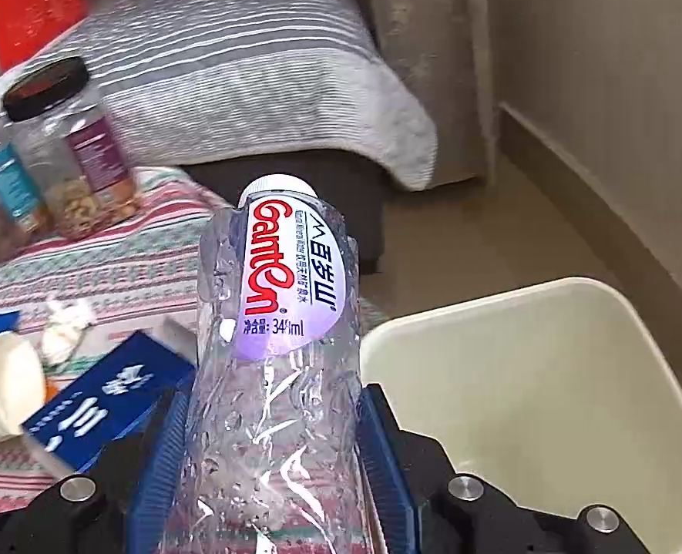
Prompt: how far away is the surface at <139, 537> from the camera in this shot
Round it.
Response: Around 7 cm.

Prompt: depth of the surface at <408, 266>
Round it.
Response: Around 73 cm.

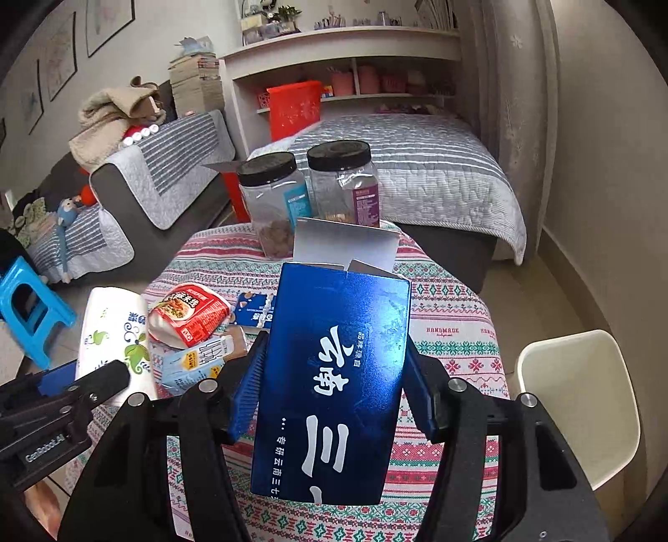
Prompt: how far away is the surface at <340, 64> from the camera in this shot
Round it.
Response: Around 90 cm.

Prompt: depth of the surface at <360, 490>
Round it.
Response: Around 7 cm.

